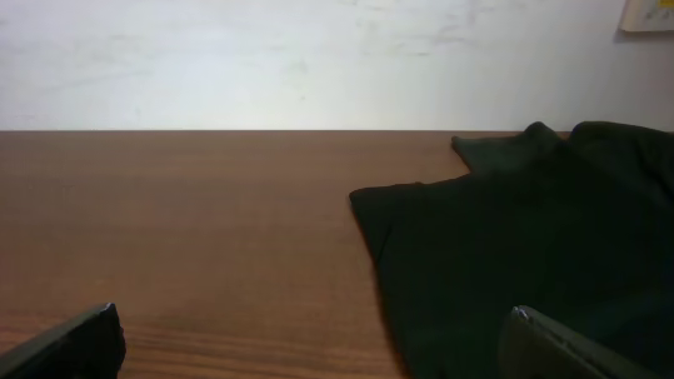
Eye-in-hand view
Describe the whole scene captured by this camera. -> A dark, crumpled piece of fabric lies on the right side of a brown wooden surface. Behind the surface is a pale, slightly marked wall, with part of a light-coloured fixture at the upper right. Two dark gripper fingers show at the bottom of the view.
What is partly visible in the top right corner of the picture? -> It is the edge of a light-coloured fixture on the wall with a small yellow patch.
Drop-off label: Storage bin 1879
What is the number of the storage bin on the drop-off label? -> Bin 1879
From where the camera stands, is the cloth at pixel <447, 275> or the point at <153, 138> closer? Use a full sentence. -> Between the point at <153, 138> and the cloth at pixel <447, 275>, the nearer to the camera turns out to be the cloth at pixel <447, 275>.
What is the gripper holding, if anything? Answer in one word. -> Nothing
